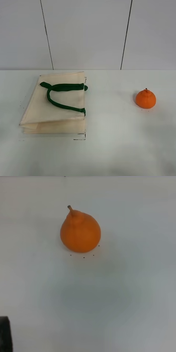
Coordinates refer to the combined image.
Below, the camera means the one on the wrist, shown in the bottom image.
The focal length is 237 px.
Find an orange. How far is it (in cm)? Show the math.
Location: (80, 231)
Opposite edges: (62, 225), (100, 237)
Span in the image = sqrt((100 - 62)^2 + (237 - 225)^2) = 40 px
Actual span: about 8.0 cm
Depth = focal length * actual span / span in the image = 237 * 8.0 / 40 = 47.4 cm
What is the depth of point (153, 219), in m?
0.562
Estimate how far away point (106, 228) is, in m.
0.553
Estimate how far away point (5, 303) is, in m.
0.431
